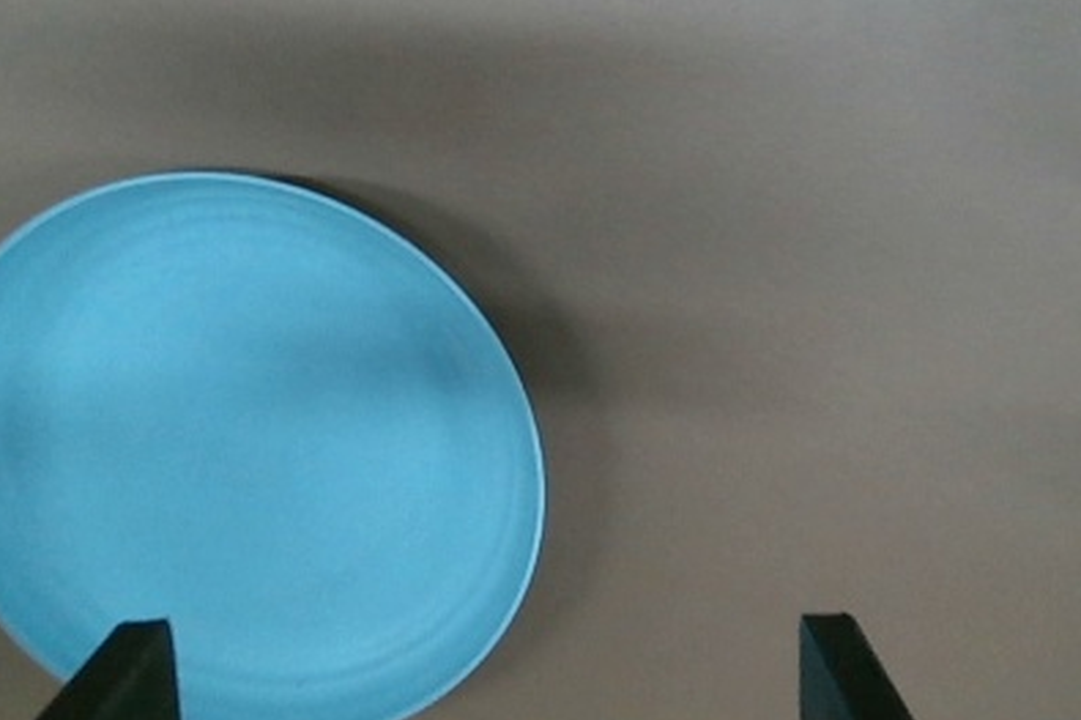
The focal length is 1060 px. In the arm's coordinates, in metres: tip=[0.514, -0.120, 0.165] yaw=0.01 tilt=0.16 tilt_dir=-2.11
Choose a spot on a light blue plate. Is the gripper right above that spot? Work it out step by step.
Light blue plate: pixel (217, 412)
Where the gripper would land: (569, 295)
Offset right in the picture ≈ -0.116 m
Offset up in the picture ≈ -0.040 m
Picture right, in the arm's axes = (cos(yaw), sin(yaw)) = (cos(0.01), sin(0.01)) = (1.000, 0.010)
Picture up, in the arm's axes = (-sin(yaw), cos(yaw)) = (-0.010, 1.000)
Move = offset right · picture right + offset up · picture up = -0.116 · (1.000, 0.010) + (-0.040) · (-0.010, 1.000) = (-0.116, -0.041) m
Target = tip + move = (0.514, -0.120) + (-0.116, -0.041) = (0.398, -0.161) m
Length of the move = √((-0.116)² + (-0.041)²) = 0.123 m
Lined up (within 0.02 m)? 0.123 ≥ 0.02, so no
